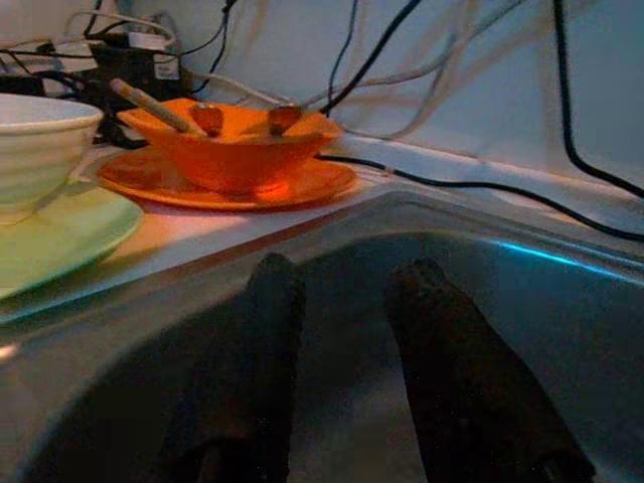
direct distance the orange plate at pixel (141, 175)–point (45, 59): 38.5 centimeters
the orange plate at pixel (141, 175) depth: 34.8 centimeters
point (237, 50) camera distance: 58.0 centimeters
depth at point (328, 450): 30.0 centimeters
